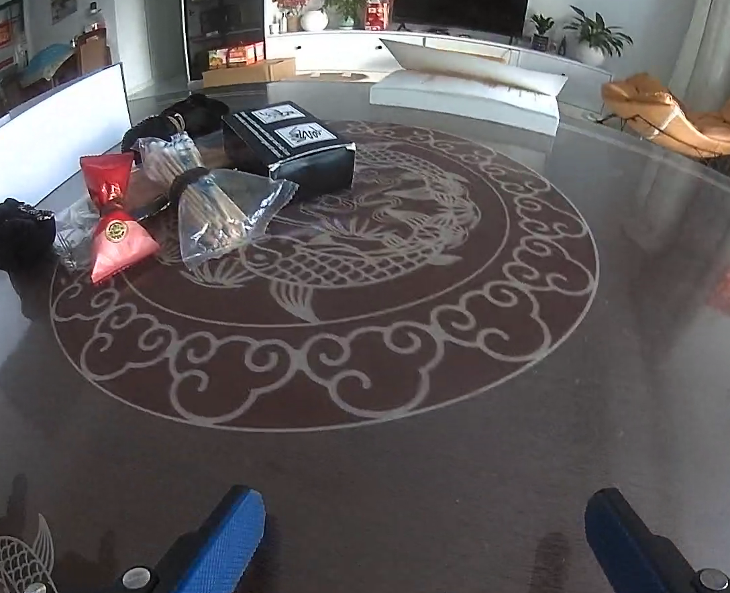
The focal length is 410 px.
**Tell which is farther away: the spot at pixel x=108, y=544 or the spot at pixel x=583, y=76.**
spot at pixel x=583, y=76

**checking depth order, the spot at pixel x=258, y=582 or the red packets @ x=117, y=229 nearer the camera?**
spot at pixel x=258, y=582

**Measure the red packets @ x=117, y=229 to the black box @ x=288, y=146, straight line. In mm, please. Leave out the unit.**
111

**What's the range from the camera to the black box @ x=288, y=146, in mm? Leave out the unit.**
237

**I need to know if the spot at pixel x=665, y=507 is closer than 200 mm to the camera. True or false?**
true

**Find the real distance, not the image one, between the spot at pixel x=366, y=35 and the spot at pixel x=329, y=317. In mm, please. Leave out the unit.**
2904

